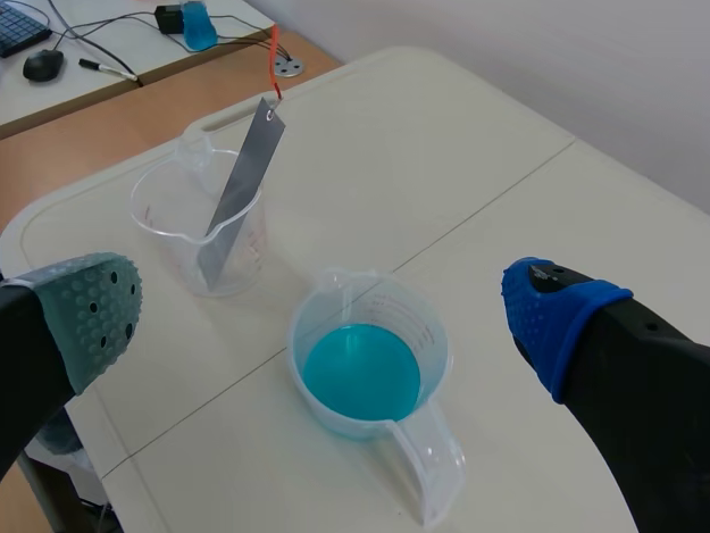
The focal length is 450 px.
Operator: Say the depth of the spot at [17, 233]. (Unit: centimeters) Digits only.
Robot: 39.8
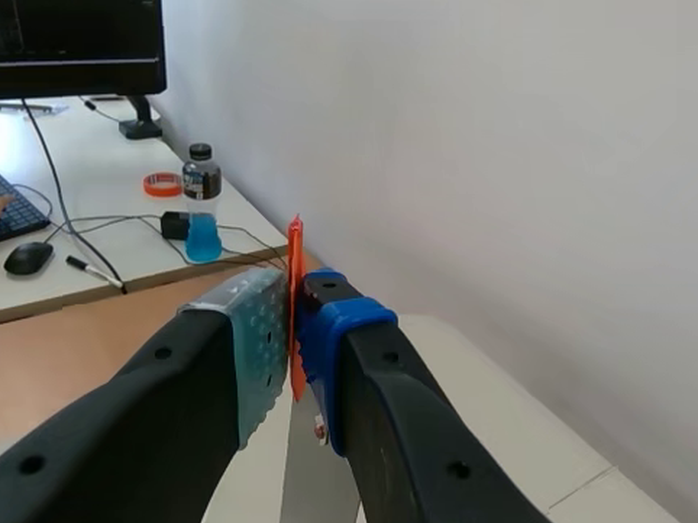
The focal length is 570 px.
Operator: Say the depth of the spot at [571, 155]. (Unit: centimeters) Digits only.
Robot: 64.1
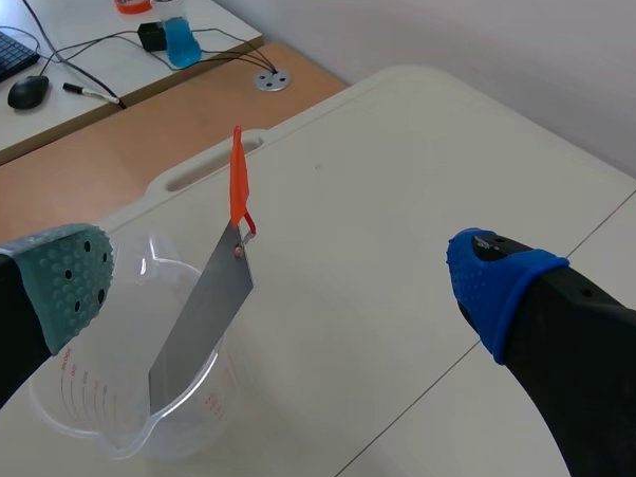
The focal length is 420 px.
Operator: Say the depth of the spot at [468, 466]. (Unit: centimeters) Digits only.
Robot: 24.1
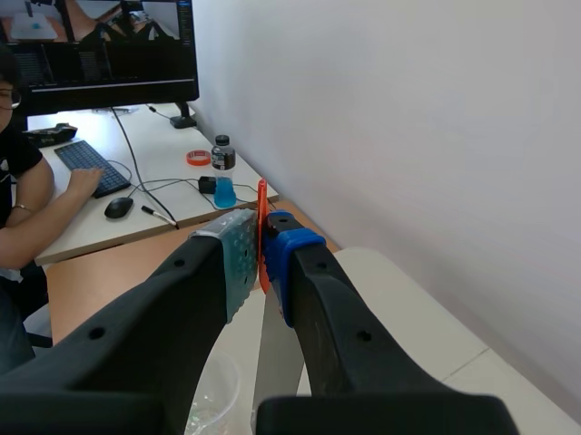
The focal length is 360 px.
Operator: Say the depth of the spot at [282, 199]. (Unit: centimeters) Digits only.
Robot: 119.4
